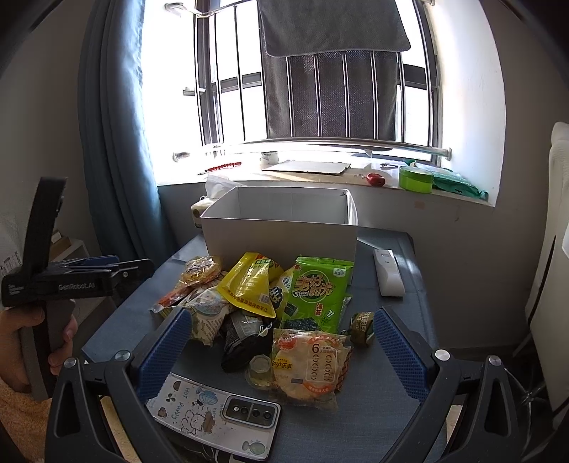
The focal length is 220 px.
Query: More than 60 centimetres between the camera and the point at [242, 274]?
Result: No
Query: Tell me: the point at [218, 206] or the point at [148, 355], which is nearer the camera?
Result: point at [148, 355]
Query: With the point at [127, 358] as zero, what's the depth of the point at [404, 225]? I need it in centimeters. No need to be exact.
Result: 47
